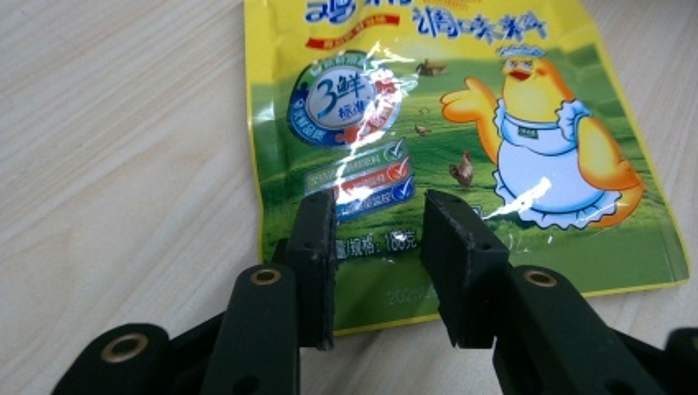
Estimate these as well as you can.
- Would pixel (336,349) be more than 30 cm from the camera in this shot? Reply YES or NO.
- NO
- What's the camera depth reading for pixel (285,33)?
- 15.0 cm
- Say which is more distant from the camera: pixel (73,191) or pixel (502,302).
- pixel (73,191)
